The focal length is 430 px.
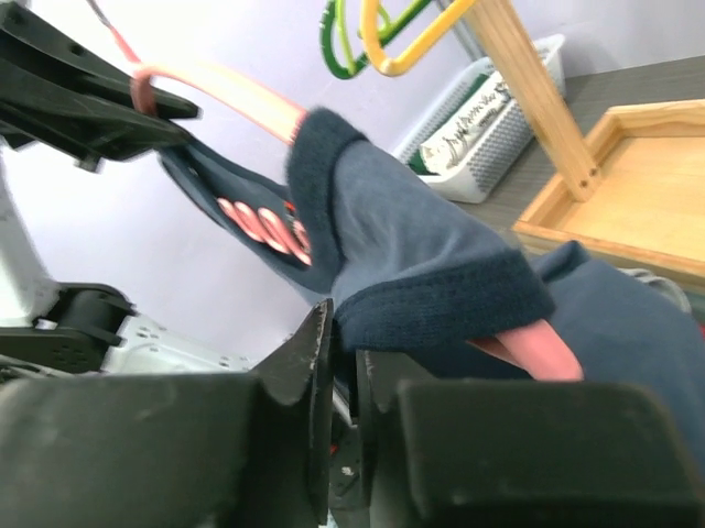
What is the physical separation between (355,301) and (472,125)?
72.6 cm

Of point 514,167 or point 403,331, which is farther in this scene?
point 514,167

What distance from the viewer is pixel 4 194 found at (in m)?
0.411

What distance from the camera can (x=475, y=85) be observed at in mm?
905

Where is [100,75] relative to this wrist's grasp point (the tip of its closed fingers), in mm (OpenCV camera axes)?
(-167, -144, 137)

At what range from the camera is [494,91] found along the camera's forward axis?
77.5 centimetres

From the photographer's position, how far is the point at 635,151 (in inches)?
23.42

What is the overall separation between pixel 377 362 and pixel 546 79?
0.543 meters

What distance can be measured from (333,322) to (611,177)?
611 mm

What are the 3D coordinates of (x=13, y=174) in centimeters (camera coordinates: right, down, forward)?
(-53.1, -13.9, 66.6)

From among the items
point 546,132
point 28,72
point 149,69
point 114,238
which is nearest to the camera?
point 149,69

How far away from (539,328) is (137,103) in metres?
0.286

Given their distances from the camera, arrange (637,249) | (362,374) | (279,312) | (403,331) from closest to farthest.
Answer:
(362,374) < (403,331) < (637,249) < (279,312)

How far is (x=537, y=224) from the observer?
1.944ft

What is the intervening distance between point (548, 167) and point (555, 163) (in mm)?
144

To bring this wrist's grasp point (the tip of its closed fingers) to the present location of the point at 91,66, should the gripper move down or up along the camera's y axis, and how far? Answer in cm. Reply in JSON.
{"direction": "up", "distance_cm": 15.0}

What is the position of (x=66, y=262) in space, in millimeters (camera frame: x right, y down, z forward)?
(-487, -2, 723)

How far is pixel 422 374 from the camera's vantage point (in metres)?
0.086

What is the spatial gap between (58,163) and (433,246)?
2.510ft

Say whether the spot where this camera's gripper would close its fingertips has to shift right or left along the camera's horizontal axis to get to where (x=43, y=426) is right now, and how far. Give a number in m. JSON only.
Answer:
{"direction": "left", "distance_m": 0.020}

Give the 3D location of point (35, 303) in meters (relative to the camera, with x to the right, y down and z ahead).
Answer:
(-0.343, 0.043, 0.460)

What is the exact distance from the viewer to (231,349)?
89.1 centimetres

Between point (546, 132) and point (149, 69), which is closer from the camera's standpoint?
point (149, 69)

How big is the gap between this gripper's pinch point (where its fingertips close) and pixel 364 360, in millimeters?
55

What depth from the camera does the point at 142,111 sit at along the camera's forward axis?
29.0cm

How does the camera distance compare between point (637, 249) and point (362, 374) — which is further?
point (637, 249)

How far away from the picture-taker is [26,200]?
68.0 cm
